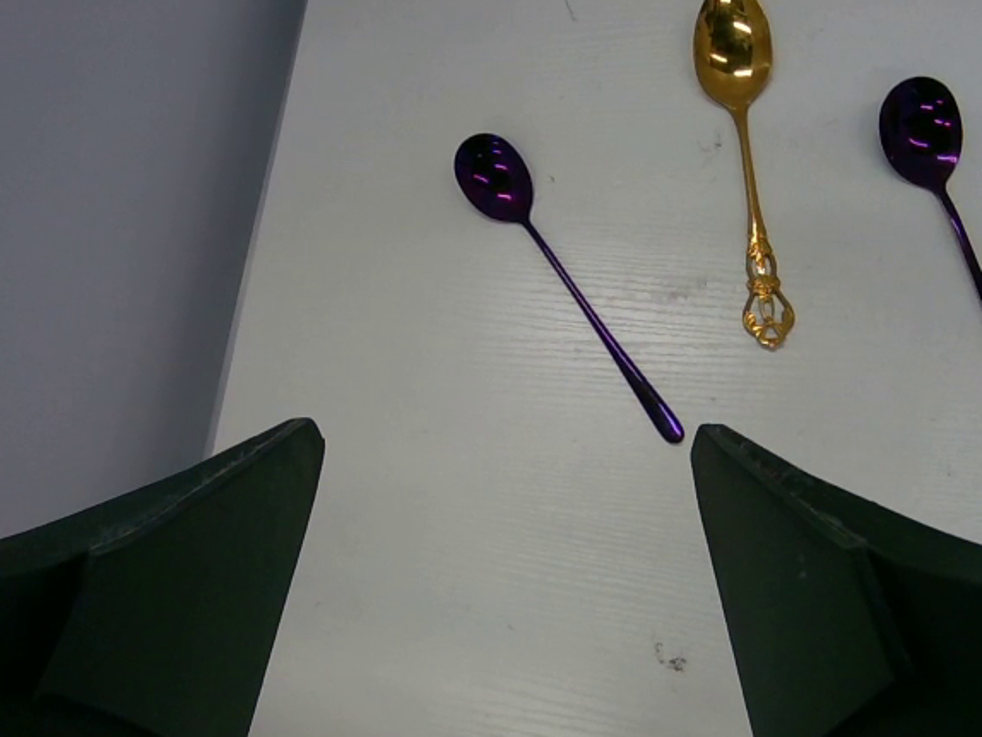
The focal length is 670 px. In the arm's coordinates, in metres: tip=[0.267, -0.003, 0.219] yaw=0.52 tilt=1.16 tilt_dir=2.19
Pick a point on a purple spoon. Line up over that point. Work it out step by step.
Purple spoon: at (974, 264)
Where the gripper would land: (607, 496)
Offset right in the picture ≈ 0.185 m
Offset up in the picture ≈ 0.110 m
Picture right, in the arm's axes = (cos(yaw), sin(yaw)) = (cos(0.52), sin(0.52)) = (0.868, 0.497)
Picture up, in the arm's axes = (-sin(yaw), cos(yaw)) = (-0.497, 0.868)
Move = offset right · picture right + offset up · picture up = 0.185 · (0.868, 0.497) + 0.110 · (-0.497, 0.868) = (0.106, 0.187) m
Target = tip + move = (0.267, -0.003) + (0.106, 0.187) = (0.373, 0.184) m
Distance to move = √(0.106² + 0.187²) = 0.215 m
Lined up before moving (within 0.02 m)? 0.215 ≥ 0.02, so no
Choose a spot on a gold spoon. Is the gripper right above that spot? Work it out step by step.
Gold spoon: at (743, 144)
Where the gripper would land: (607, 496)
Offset right in the picture ≈ 0.081 m
Offset up in the picture ≈ 0.189 m
Picture right, in the arm's axes = (cos(yaw), sin(yaw)) = (cos(0.52), sin(0.52)) = (0.868, 0.497)
Picture up, in the arm's axes = (-sin(yaw), cos(yaw)) = (-0.497, 0.868)
Move = offset right · picture right + offset up · picture up = 0.081 · (0.868, 0.497) + 0.189 · (-0.497, 0.868) = (-0.024, 0.204) m
Target = tip + move = (0.267, -0.003) + (-0.024, 0.204) = (0.243, 0.201) m
Distance to move = √((-0.024)² + 0.204²) = 0.205 m
Lined up (within 0.02 m)? 0.205 ≥ 0.02, so no
